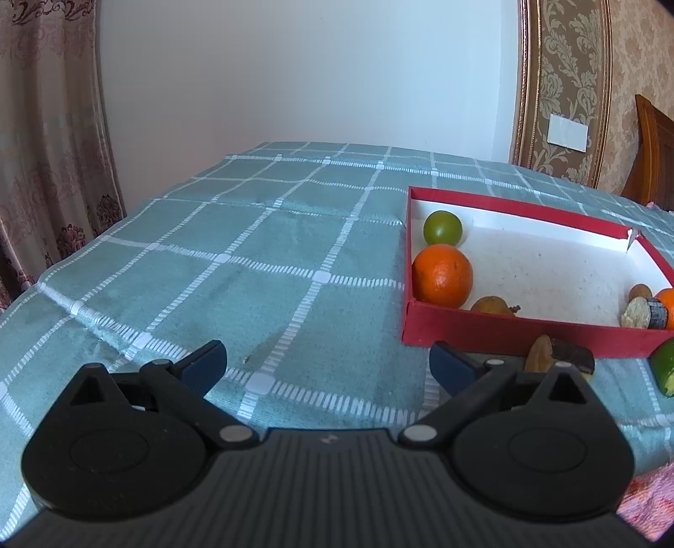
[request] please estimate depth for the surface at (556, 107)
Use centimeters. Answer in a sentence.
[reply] The surface at (556, 107) sits 63.4 centimeters from the camera.
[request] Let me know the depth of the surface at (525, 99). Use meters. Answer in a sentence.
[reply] The z-distance from the camera to the surface at (525, 99) is 0.626 meters.
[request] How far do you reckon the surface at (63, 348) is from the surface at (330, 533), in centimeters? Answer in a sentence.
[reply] The surface at (330, 533) lies at a distance from the surface at (63, 348) of about 22.8 centimeters.
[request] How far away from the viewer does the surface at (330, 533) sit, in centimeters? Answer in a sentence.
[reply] From the lens, the surface at (330, 533) is about 3.5 centimeters away.
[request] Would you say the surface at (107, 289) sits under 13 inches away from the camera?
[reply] yep
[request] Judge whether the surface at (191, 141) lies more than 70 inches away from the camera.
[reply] nope
